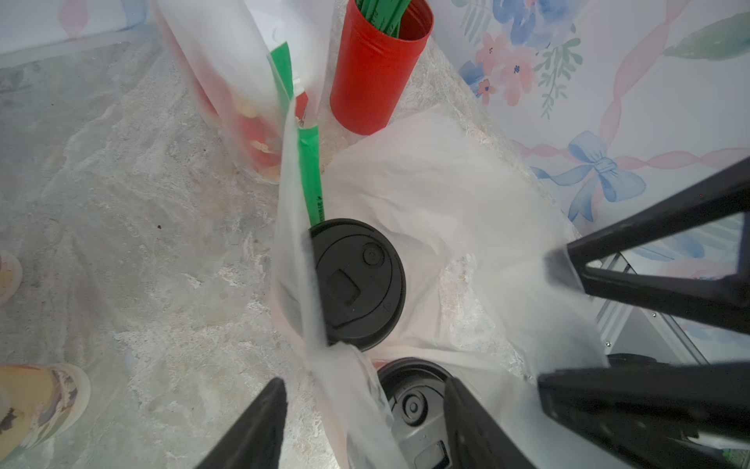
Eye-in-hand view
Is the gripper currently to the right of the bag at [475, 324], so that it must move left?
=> No.
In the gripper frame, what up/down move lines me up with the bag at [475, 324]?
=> 19.8 cm down.
